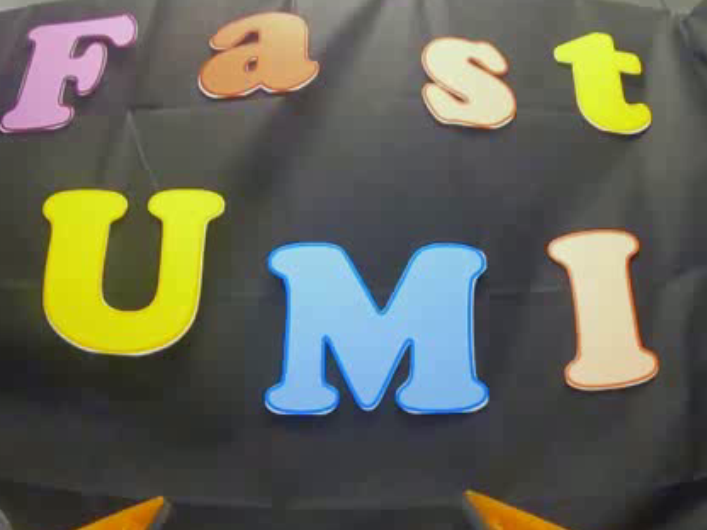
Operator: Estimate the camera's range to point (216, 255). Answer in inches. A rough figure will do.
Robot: Somewhere near 37 inches.
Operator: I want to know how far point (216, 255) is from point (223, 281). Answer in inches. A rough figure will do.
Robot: Close to 2 inches.
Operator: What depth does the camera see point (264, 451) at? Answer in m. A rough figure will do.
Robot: It's roughly 0.84 metres from the lens.
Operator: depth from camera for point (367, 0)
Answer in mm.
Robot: Roughly 1136 millimetres from the viewpoint.
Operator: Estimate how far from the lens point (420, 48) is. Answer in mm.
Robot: It's roughly 1106 millimetres from the lens.
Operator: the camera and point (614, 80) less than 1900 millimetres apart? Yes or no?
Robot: yes
